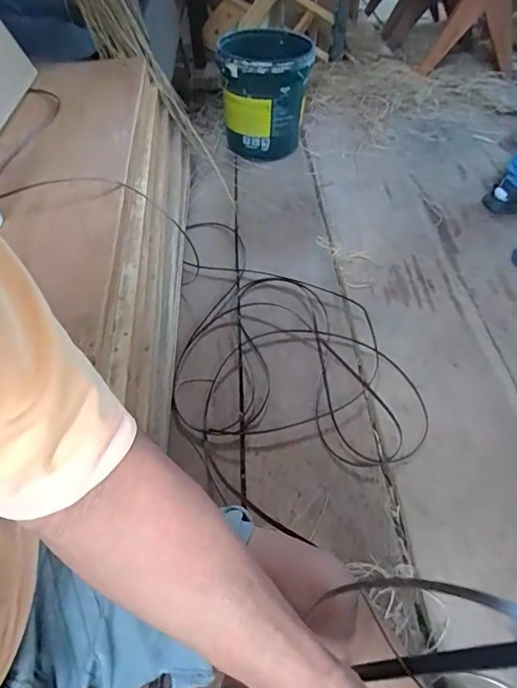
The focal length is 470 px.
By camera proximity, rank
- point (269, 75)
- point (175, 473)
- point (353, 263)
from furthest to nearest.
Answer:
point (269, 75)
point (353, 263)
point (175, 473)

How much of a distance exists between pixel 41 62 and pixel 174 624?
1.476 m

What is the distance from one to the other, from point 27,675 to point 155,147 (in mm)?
1273

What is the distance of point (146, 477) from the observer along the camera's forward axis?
275 millimetres

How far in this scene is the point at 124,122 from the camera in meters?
1.149

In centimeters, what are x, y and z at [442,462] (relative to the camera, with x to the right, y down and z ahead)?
(34.3, 22.0, 87.2)

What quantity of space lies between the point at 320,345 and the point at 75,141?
2.561 feet

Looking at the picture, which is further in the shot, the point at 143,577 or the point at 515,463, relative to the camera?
the point at 515,463

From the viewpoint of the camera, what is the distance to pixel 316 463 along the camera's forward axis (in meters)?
0.874

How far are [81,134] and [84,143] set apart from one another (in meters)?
0.041

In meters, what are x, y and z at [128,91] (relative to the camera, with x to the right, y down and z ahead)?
(-0.346, -0.673, 1.236)

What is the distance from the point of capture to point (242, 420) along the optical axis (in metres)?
0.939

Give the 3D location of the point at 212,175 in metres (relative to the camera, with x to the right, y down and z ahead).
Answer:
(-0.149, -0.551, 1.514)

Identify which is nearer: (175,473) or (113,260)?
(175,473)

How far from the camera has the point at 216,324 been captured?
111.3 cm

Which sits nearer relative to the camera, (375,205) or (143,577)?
(143,577)

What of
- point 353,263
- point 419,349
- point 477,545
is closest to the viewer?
point 477,545

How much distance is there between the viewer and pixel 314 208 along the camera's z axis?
1.463m

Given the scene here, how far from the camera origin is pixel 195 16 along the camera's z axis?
7.540 ft

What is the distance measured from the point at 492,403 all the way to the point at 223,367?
56.1 cm

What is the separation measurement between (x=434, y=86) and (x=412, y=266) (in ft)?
3.733

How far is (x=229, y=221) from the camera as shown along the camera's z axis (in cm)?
142.6

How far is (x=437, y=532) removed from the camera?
805 millimetres
